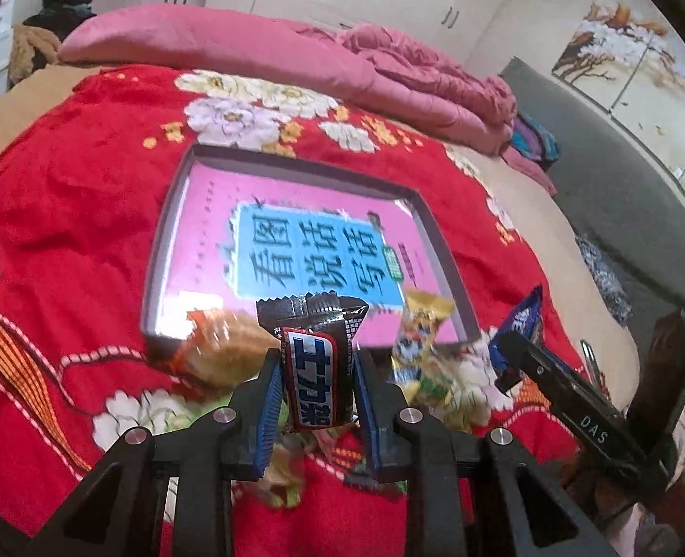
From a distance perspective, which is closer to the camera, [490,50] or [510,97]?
[510,97]

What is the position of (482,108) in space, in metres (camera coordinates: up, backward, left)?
(0.588, -0.840, -0.497)

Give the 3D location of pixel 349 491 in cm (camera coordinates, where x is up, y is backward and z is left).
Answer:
(-15.2, -17.6, -0.8)

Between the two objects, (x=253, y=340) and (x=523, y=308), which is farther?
(x=523, y=308)

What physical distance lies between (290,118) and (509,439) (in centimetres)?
47.4

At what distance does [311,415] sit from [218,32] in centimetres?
71.9

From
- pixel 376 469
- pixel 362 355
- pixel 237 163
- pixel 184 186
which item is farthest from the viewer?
pixel 237 163

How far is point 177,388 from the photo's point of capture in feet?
0.552

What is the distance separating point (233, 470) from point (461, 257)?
38.8 cm

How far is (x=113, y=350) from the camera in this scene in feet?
0.493

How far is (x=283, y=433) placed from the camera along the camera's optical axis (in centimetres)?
17.0

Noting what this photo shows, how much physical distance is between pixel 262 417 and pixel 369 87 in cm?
74.1

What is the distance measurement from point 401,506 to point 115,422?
8.39 inches

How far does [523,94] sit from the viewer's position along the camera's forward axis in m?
1.464

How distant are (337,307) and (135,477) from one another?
8.8 centimetres

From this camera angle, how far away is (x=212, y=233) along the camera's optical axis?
25.5 centimetres

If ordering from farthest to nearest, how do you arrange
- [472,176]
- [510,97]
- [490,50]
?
[490,50] → [510,97] → [472,176]

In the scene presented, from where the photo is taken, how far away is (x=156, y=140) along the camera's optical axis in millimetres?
290

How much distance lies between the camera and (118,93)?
0.307 metres

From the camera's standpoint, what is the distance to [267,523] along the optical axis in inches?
5.67

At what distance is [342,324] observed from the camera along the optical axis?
4.24 inches

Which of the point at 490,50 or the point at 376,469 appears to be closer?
the point at 376,469

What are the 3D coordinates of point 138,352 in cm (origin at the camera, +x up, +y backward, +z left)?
(-5.1, -16.6, 13.9)
